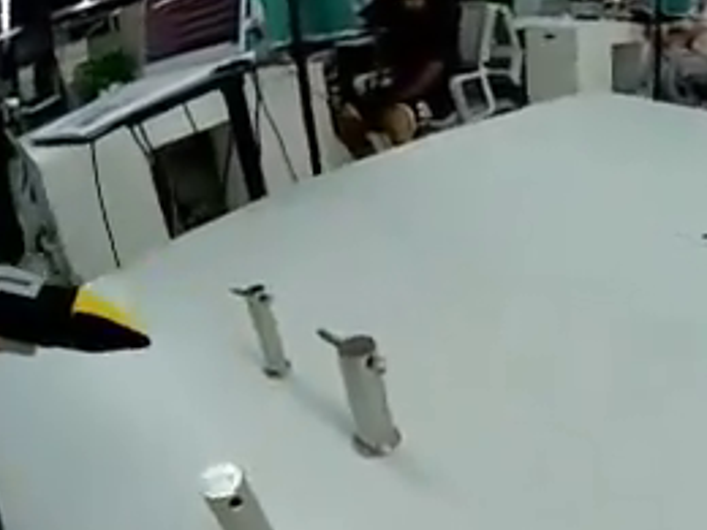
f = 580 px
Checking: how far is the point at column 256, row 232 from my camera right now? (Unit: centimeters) 62.9
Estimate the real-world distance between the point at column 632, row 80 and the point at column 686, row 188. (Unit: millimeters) 3434
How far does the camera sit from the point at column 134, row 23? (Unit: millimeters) 5089
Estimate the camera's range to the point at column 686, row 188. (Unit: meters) 0.567
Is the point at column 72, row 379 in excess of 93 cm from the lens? nope
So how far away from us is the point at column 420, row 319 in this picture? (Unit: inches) 16.1
